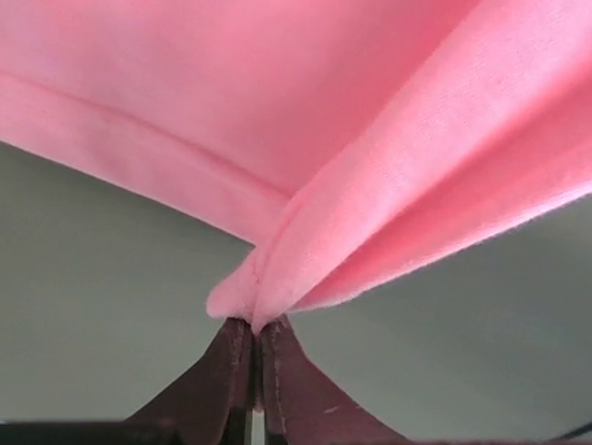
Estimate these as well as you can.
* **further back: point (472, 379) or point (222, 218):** Point (472, 379)
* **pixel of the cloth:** (262, 75)
